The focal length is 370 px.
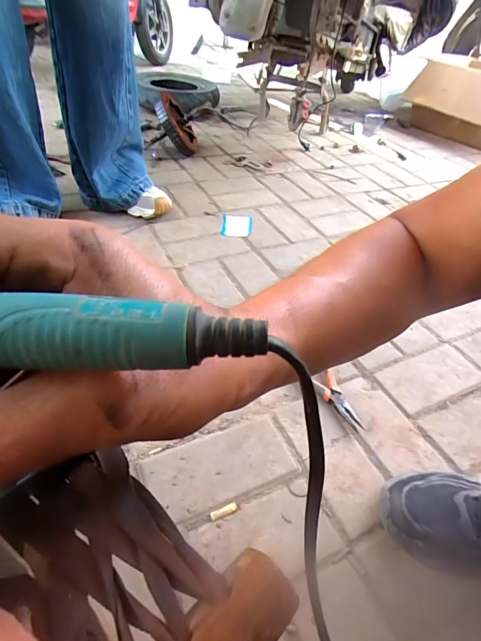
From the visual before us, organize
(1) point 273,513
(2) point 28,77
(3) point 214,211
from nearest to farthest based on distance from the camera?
(1) point 273,513, (2) point 28,77, (3) point 214,211

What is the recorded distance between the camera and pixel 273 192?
1.15m

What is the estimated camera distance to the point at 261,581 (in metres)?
0.15

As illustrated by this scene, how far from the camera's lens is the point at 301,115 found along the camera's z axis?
1256 millimetres

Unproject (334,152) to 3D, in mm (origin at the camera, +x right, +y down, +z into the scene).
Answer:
(369, -658, 1441)

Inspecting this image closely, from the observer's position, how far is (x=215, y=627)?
0.13 m

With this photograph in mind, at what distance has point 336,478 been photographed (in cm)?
48.4

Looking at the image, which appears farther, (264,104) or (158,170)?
(264,104)

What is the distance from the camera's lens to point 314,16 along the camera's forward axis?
93.6 centimetres

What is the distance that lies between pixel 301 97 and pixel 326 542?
1293mm

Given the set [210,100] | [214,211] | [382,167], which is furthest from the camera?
[210,100]

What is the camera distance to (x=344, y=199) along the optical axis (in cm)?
113.1

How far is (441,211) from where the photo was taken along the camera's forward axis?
263 mm

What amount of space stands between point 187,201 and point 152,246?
0.24 m

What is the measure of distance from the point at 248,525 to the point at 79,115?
80.5cm

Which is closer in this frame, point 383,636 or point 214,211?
point 383,636

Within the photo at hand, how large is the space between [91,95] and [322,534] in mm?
853

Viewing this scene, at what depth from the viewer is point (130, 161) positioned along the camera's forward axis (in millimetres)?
917

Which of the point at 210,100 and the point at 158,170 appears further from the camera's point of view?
the point at 210,100

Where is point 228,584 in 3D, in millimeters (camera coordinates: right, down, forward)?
(-5, 107, 148)

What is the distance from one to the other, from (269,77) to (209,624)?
6.288 ft

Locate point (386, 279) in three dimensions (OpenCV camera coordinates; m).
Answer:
(0.096, -0.027, 0.242)

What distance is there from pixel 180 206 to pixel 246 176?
0.31 m
